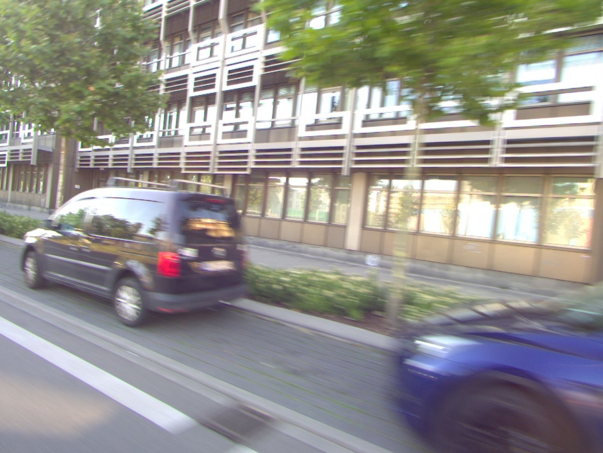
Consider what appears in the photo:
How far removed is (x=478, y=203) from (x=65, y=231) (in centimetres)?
1182

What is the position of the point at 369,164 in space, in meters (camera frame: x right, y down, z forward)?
(2.63, -2.32, 14.57)

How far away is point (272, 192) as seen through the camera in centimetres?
1788

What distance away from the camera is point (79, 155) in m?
26.6

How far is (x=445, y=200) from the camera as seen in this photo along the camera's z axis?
60.0 ft

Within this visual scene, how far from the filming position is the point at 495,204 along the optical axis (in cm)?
1207

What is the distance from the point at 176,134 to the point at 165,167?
8.62 ft

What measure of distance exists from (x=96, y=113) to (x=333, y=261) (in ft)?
31.7

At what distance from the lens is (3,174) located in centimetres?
3112

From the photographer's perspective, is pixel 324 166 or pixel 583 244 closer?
pixel 583 244

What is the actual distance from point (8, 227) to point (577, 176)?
704 inches

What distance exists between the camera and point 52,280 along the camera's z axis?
573 cm

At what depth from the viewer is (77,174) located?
26973 millimetres

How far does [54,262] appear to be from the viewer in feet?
19.0

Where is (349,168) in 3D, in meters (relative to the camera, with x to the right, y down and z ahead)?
(1.80, -2.08, 13.92)

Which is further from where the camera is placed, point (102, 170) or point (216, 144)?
point (102, 170)

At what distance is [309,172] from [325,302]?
10.6 metres

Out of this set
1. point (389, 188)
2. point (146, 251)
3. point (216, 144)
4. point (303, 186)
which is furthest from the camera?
point (216, 144)

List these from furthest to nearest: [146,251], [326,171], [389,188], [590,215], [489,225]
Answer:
1. [326,171]
2. [389,188]
3. [489,225]
4. [590,215]
5. [146,251]

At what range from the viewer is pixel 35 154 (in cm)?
2506

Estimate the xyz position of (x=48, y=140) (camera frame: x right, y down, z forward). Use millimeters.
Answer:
(-17842, -5799, 26302)

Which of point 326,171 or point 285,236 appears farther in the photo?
point 285,236

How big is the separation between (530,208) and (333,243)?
699 centimetres
